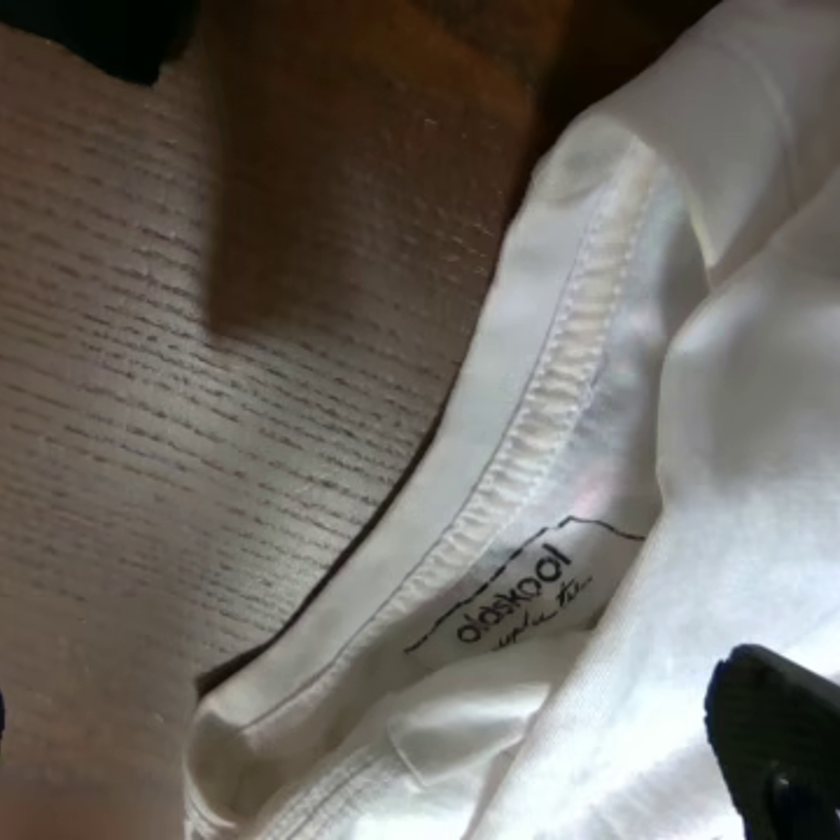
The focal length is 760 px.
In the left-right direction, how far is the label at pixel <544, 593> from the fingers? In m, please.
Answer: right by 0.039 m
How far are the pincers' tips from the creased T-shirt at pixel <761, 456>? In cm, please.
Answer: 6.9 cm
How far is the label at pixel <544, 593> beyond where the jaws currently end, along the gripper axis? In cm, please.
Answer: 5.2 cm
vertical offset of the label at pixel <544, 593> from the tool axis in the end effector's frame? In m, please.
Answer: down by 0.027 m
